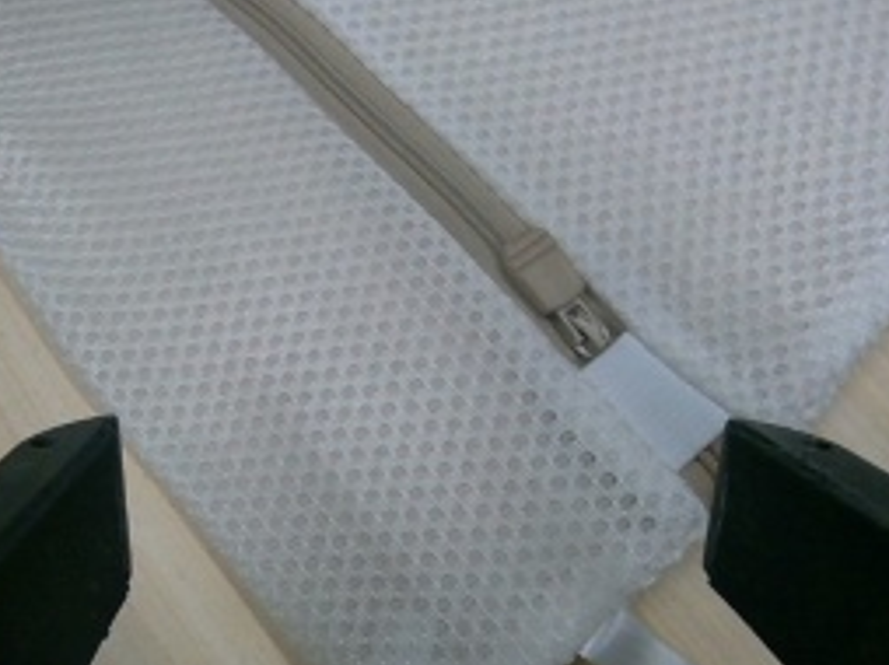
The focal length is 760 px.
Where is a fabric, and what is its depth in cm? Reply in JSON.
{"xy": [432, 502], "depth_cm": 14.3}
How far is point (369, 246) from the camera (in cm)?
15.4
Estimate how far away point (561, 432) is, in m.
0.14
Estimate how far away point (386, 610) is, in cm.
14.0
